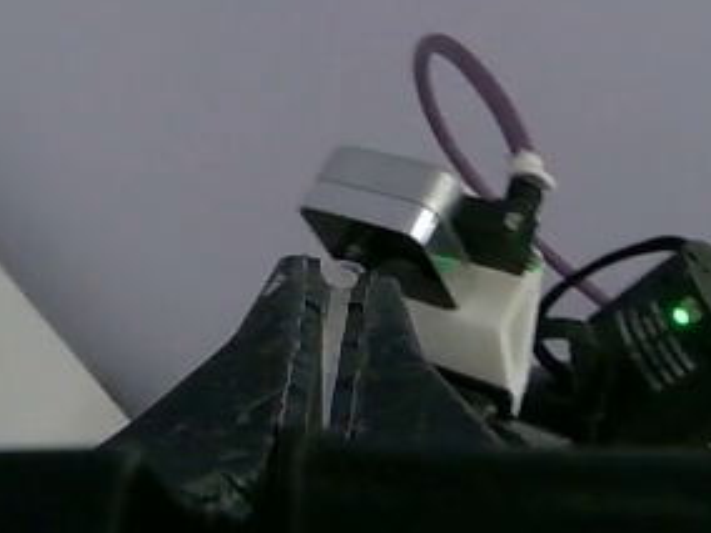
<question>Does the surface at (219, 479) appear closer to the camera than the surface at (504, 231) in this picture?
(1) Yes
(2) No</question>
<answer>1</answer>
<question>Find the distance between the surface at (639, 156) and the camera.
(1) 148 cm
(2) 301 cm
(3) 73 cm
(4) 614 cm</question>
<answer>3</answer>
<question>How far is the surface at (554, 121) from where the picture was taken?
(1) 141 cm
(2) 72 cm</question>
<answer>2</answer>
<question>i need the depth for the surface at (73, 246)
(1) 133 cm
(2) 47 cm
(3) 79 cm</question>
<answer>3</answer>
